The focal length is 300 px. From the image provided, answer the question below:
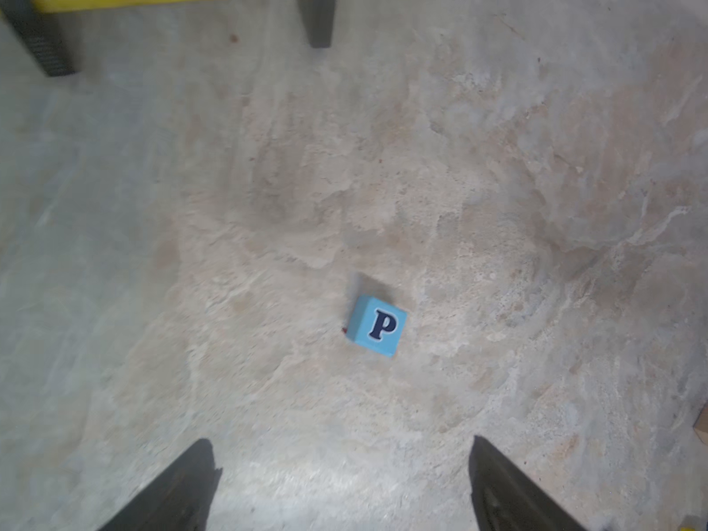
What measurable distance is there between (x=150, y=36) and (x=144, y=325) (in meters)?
0.143

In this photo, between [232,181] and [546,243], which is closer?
[232,181]

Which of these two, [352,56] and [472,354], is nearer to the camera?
[352,56]

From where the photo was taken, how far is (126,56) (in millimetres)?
154

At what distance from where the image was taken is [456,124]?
0.217 metres

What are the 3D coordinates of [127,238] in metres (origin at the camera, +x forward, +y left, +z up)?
(0.153, 0.120, 0.013)

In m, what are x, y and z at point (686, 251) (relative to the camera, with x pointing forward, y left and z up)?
(0.301, -0.321, 0.012)

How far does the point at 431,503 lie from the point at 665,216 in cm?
32.2

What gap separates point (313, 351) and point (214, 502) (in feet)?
0.322

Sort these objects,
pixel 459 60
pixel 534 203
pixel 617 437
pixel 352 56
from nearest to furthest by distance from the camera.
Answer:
pixel 352 56, pixel 459 60, pixel 534 203, pixel 617 437

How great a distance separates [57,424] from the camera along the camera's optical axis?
0.142m

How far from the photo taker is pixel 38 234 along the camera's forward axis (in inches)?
5.53

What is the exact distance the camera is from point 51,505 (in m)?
0.140

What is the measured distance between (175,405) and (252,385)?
0.042m

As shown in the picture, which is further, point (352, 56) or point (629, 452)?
point (629, 452)

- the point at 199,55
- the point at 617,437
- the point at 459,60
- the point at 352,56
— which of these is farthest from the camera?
the point at 617,437

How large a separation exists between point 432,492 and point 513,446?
7.6 cm

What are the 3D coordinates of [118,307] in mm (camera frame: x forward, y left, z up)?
(151, 124, -21)

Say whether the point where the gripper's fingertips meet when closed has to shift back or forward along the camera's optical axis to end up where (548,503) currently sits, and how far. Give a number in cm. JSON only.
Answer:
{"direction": "back", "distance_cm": 2.8}

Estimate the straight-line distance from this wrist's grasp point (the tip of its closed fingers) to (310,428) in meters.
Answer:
0.103

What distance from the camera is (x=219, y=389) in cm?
16.7

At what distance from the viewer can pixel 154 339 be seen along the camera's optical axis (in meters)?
0.156

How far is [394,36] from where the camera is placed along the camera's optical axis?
20.2 centimetres

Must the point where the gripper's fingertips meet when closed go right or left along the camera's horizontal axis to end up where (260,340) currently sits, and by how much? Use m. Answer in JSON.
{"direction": "left", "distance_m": 0.053}

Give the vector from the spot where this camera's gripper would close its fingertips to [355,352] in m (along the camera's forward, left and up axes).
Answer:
(0.101, -0.004, 0.001)

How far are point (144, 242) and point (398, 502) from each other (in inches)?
8.83

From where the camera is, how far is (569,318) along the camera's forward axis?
0.831ft
